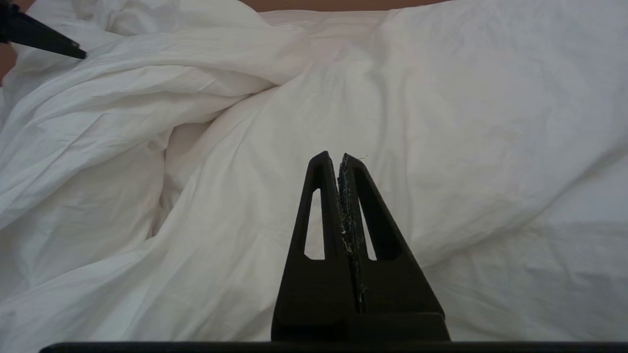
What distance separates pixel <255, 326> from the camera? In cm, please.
28.3 centimeters

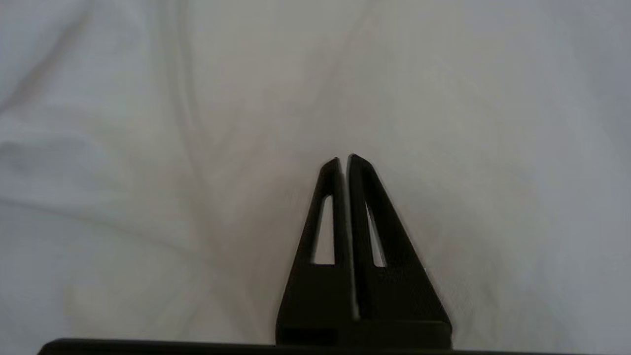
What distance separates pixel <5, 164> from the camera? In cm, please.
17.8 centimeters

